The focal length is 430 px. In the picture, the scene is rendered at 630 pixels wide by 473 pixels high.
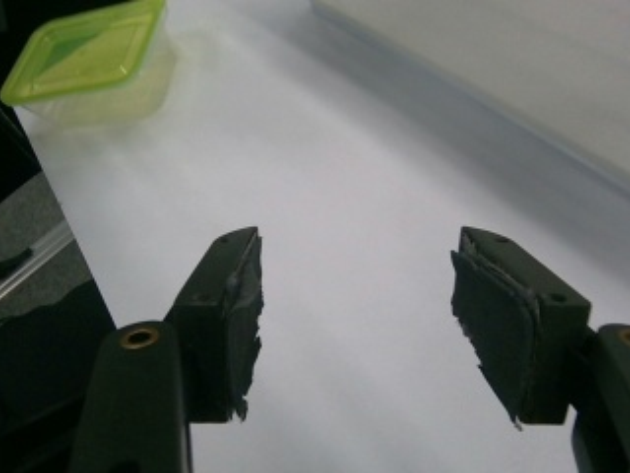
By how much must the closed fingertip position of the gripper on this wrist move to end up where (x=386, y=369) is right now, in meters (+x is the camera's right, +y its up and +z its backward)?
(0.029, -0.065, -0.123)

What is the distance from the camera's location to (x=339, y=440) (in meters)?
0.226

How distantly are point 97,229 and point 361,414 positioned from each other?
0.254m

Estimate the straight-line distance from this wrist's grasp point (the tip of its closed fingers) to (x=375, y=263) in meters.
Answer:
0.156

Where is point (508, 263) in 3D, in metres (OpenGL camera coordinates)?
(0.039, -0.005, -0.085)

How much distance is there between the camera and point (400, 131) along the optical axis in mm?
305

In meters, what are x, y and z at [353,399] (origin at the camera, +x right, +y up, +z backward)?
(0.021, -0.089, -0.233)

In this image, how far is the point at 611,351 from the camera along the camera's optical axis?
0.064m

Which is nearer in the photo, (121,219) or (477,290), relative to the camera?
(477,290)

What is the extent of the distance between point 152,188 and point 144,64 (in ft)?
0.350

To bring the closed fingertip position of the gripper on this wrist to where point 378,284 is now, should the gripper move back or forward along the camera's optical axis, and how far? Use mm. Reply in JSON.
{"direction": "forward", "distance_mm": 146}

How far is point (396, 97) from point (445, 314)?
0.169m

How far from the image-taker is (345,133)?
319 mm

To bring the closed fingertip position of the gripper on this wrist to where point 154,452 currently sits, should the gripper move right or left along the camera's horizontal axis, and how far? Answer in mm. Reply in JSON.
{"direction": "left", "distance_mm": 30}

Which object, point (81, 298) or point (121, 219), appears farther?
point (81, 298)

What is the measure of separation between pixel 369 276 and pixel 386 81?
161 mm

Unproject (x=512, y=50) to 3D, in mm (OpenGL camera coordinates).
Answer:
(136, 128, -290)

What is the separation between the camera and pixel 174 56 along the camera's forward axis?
1.382 ft

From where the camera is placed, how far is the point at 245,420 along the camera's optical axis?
0.803 ft

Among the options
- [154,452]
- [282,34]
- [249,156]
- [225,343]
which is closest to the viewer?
[154,452]

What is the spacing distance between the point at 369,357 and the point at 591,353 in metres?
0.180

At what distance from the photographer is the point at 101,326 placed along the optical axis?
399 mm

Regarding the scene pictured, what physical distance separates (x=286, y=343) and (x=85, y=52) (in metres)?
0.358

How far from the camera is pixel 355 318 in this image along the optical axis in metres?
0.253

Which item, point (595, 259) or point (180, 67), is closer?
point (595, 259)

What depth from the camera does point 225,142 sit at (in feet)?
1.149

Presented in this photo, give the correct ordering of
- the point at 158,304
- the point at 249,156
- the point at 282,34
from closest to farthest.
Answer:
the point at 158,304 → the point at 249,156 → the point at 282,34
